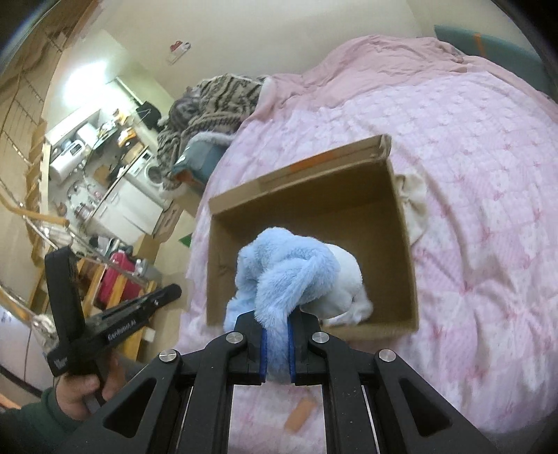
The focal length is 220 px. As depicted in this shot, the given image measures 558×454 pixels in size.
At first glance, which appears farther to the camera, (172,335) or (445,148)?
(172,335)

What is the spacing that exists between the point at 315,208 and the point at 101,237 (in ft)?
9.008

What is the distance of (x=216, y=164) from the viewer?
0.709 m

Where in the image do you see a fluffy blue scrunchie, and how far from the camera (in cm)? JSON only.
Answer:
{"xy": [289, 269], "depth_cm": 10.2}

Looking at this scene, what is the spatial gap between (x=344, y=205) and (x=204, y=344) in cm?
37.2

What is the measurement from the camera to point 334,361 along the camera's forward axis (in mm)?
65

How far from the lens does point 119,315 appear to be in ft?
0.475

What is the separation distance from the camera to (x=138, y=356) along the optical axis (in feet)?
4.198

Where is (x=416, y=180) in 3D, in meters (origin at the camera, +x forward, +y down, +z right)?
(0.295, -0.104, 0.233)

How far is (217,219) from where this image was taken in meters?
0.360

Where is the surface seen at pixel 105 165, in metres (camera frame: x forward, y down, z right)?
(2.264, -1.138, -2.541)

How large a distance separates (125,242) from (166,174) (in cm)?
174.8

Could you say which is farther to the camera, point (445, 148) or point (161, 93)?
point (161, 93)

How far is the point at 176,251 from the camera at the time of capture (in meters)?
1.867

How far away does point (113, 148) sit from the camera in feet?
7.515

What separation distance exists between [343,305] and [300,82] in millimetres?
1511

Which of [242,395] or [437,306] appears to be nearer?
[437,306]

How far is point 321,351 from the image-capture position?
0.072 meters
